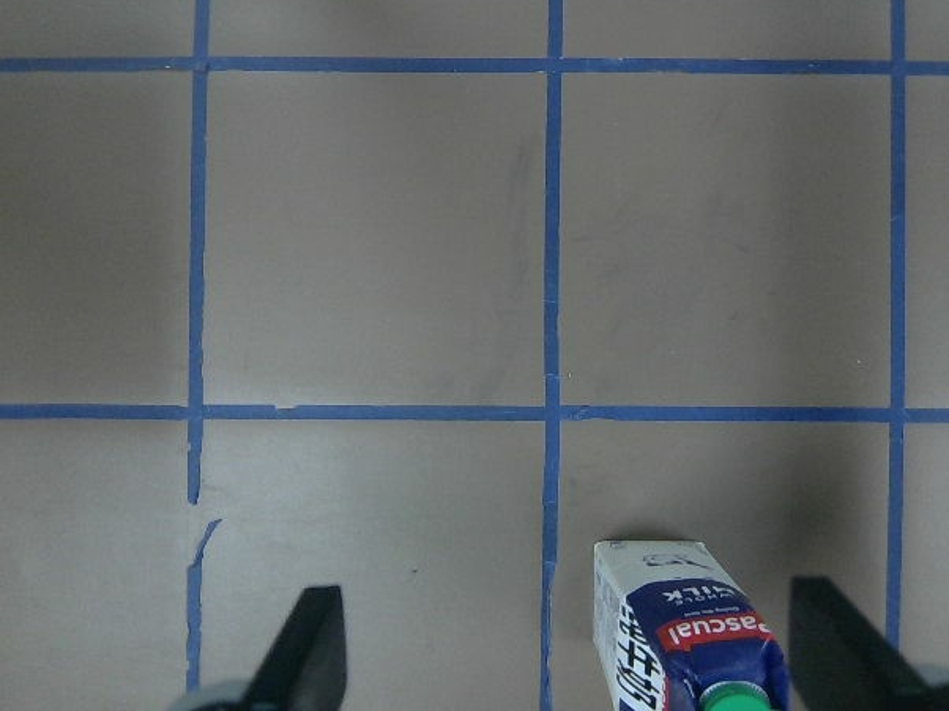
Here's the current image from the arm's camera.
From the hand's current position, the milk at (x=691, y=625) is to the right.
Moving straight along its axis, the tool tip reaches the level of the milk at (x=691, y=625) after 176 mm.
